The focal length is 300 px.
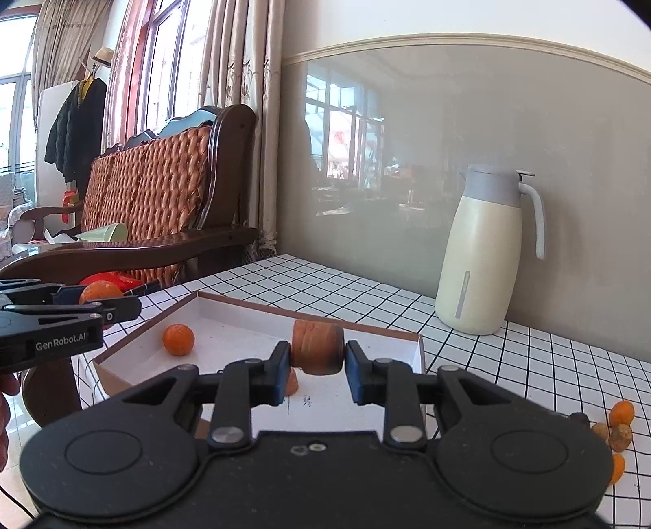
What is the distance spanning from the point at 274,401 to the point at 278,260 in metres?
0.68

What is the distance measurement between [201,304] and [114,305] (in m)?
0.27

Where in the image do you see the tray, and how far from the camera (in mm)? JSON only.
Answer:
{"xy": [419, 346], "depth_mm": 347}

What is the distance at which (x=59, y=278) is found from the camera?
1.316ft

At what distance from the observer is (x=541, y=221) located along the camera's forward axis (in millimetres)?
361

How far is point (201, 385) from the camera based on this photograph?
3.28 inches

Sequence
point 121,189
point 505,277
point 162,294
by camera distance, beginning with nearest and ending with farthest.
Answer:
point 505,277 < point 162,294 < point 121,189

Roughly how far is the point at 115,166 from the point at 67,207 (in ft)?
3.37

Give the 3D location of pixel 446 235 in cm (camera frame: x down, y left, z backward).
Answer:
(-8.2, -26.2, -57.7)

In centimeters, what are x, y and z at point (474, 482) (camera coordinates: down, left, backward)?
(3.6, -2.8, -3.9)

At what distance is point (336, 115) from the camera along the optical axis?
0.67 m

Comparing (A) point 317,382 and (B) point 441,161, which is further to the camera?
(B) point 441,161

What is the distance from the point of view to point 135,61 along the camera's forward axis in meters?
1.41

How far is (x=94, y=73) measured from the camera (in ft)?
5.16

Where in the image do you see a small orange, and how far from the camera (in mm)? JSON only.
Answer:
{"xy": [178, 340], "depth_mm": 345}

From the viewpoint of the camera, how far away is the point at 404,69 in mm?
531

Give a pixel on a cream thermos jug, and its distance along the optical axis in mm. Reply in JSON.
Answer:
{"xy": [484, 252], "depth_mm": 412}

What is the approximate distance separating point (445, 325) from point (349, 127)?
0.49 m

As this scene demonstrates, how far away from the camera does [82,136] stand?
1.57 m

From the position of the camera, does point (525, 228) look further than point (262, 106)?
No
